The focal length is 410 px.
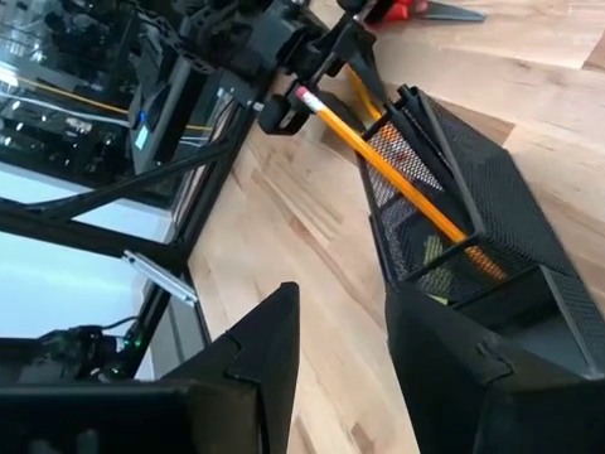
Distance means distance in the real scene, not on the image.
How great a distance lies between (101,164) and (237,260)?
11.024 feet

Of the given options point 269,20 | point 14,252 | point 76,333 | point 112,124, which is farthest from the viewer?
point 112,124

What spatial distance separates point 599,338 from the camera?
0.621ft

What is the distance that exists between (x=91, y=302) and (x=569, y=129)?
3576 millimetres

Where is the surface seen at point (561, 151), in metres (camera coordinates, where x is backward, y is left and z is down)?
(-0.254, -0.163, -0.047)

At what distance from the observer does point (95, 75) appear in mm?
3206

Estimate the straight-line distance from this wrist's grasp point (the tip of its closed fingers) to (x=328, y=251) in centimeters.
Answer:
31.3

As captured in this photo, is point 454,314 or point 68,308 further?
point 68,308

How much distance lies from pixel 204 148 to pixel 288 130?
0.257m

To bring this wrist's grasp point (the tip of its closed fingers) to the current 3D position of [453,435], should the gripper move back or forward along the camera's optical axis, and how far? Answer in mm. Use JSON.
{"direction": "back", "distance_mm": 40}

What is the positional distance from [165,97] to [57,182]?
9.811 ft

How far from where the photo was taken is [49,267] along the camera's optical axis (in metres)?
3.107

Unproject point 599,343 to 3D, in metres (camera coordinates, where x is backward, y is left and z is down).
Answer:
(-0.185, -0.137, 0.054)

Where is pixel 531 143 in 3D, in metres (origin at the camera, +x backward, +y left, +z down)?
(-0.272, -0.154, -0.057)

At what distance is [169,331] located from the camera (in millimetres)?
737

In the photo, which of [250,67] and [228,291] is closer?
[228,291]

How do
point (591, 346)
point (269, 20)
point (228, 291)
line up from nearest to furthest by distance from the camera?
point (591, 346), point (269, 20), point (228, 291)

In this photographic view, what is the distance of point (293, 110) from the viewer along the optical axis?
1.496 feet

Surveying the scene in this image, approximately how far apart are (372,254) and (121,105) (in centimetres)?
352.0

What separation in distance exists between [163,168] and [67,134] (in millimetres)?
3179

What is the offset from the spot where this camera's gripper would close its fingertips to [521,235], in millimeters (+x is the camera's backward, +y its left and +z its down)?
(-92, -96, -15)

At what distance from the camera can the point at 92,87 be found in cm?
323.0

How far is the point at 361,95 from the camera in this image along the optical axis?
450mm

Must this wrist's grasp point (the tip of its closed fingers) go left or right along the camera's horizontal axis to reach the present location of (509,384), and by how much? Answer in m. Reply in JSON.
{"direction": "right", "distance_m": 0.017}

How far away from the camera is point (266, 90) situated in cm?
66.0

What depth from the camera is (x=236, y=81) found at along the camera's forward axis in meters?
0.677

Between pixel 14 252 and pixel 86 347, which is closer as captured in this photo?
pixel 86 347
